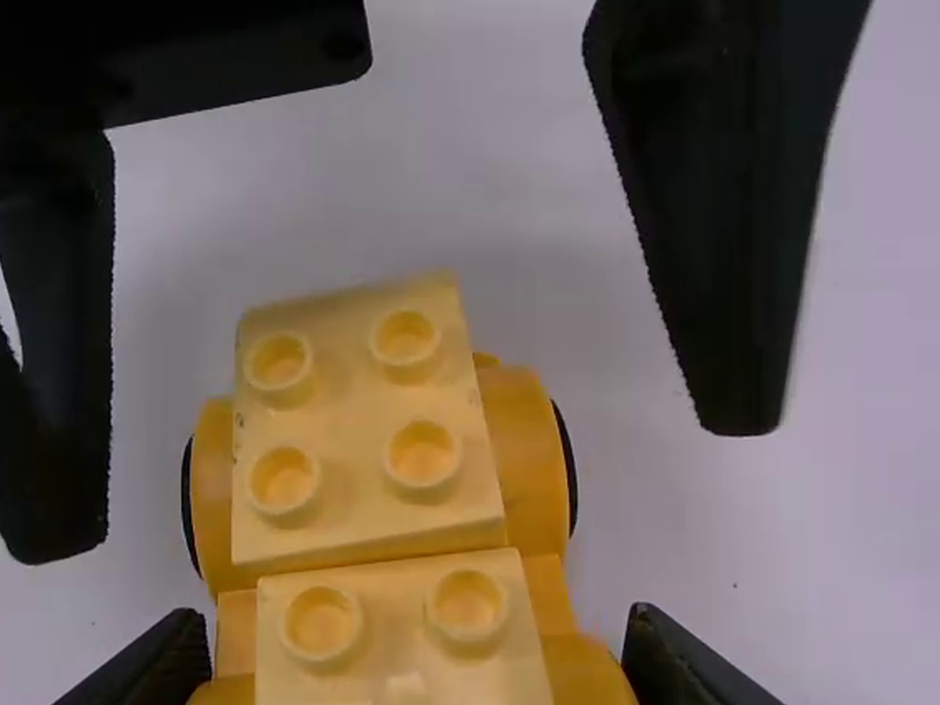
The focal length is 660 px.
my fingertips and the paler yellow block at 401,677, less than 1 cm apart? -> no
